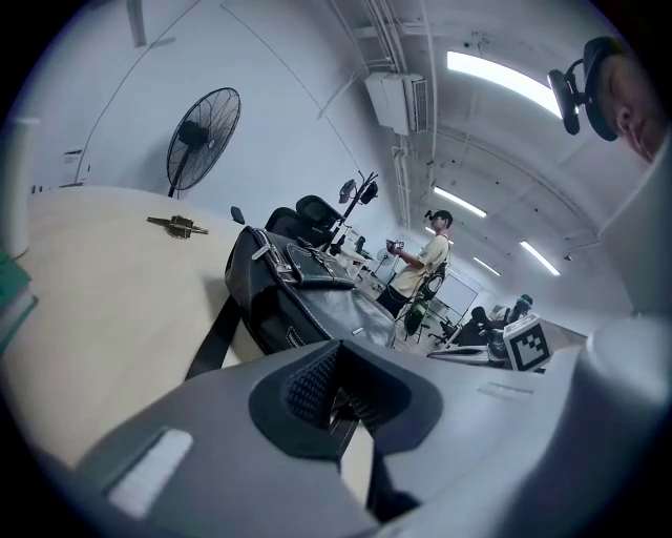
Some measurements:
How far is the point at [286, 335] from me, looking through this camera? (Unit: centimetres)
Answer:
18.0
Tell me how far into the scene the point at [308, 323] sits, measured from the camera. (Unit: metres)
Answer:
0.174
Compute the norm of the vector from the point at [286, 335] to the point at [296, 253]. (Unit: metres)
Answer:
0.129
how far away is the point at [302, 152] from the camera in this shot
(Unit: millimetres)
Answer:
1592
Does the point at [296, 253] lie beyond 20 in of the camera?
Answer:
No.
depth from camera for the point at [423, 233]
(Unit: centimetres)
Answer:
462.3
